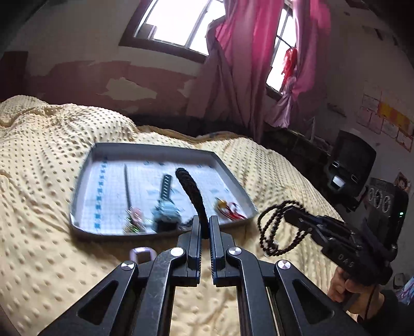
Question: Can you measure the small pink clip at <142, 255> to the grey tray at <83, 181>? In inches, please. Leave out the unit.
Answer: 7.3

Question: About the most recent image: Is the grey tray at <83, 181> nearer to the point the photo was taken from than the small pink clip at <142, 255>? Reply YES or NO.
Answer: NO

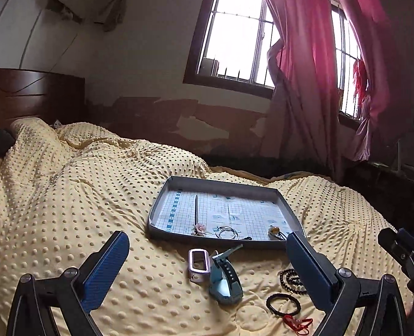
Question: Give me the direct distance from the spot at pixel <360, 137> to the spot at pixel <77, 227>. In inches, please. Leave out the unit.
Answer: 68.3

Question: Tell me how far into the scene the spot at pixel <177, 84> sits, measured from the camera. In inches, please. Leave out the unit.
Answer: 49.4

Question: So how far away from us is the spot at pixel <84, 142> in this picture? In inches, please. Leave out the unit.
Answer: 27.3

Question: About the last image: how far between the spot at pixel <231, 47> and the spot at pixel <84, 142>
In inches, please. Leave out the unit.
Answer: 49.2

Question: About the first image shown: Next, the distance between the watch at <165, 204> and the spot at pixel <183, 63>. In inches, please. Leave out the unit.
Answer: 42.9

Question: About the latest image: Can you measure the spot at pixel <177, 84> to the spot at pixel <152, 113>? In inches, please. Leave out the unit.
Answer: 10.8

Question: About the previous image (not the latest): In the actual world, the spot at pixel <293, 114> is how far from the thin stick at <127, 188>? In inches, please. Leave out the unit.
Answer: 62.9

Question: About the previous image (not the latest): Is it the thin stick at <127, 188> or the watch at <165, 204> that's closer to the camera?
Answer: watch

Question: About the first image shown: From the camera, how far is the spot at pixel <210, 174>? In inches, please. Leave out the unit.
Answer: 17.3

